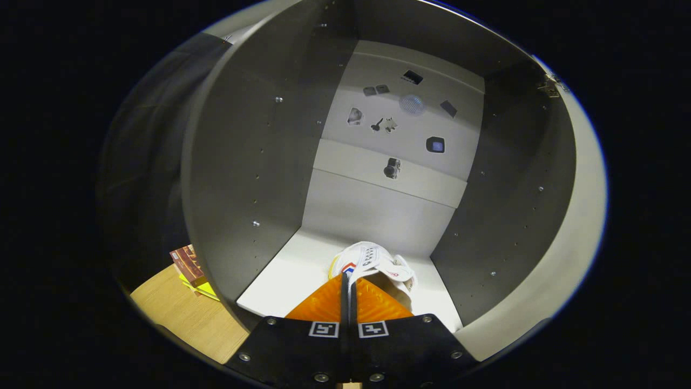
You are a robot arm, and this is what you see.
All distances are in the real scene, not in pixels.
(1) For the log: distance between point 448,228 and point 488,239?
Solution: 141 mm
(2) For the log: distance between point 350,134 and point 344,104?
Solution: 82 mm
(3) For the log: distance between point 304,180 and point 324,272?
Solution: 198 mm
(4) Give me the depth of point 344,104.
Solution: 323 mm
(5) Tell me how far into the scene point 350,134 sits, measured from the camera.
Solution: 339 mm
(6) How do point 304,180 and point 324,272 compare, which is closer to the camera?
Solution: point 324,272
